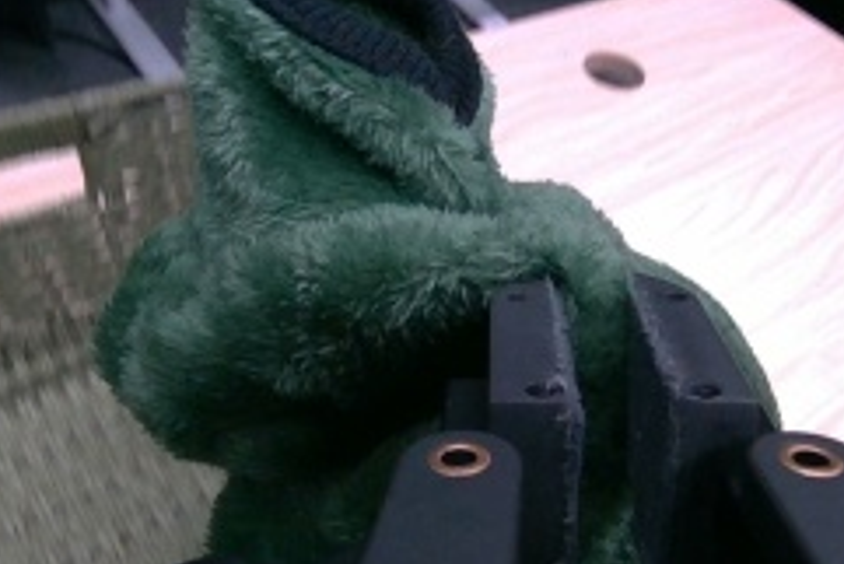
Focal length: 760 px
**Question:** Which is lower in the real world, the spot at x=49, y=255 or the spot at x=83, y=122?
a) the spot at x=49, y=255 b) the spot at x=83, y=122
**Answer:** a)

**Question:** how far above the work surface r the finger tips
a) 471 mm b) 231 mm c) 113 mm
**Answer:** b)

